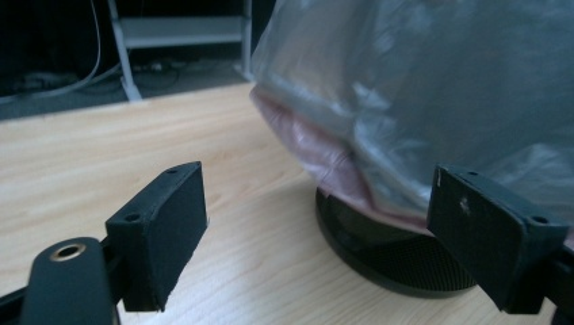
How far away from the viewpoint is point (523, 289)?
6.4cm

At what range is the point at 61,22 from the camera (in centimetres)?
153.9

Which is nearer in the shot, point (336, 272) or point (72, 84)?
point (336, 272)

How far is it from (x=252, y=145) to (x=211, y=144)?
5.3 centimetres

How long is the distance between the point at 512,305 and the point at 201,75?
208.8 cm

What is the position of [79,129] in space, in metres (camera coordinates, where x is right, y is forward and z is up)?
(-0.269, 0.376, 0.044)

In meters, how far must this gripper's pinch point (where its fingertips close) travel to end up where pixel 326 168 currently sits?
0.070

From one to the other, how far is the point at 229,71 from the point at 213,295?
2.008 metres

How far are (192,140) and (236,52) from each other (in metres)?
1.993

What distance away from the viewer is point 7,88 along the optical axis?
153.9 cm

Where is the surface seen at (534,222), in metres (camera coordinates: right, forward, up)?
(0.051, 0.060, -0.012)

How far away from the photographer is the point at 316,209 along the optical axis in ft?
1.059

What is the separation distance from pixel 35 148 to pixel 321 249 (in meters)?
0.345

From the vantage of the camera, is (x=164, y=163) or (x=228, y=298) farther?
(x=164, y=163)

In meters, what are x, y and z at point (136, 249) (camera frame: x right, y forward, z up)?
(-0.034, 0.065, -0.019)

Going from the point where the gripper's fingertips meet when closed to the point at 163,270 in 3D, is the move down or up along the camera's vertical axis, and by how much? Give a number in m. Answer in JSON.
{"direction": "down", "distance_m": 0.019}

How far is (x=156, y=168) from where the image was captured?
339 mm

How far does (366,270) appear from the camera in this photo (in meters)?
0.267

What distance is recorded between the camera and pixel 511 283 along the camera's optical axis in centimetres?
6.4

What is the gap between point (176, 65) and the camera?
2.013 meters

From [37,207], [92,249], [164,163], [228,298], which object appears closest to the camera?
[92,249]

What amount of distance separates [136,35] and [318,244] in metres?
1.699

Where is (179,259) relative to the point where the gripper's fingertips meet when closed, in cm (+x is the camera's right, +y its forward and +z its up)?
(-3.9, -3.4, -1.9)

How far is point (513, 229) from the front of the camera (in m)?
0.063

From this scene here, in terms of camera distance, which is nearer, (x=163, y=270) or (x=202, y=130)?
(x=163, y=270)

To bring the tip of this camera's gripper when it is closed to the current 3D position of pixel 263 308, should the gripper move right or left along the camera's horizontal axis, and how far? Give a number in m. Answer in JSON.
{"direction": "left", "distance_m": 0.029}

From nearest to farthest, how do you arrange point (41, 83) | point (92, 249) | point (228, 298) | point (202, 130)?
point (92, 249) → point (228, 298) → point (202, 130) → point (41, 83)
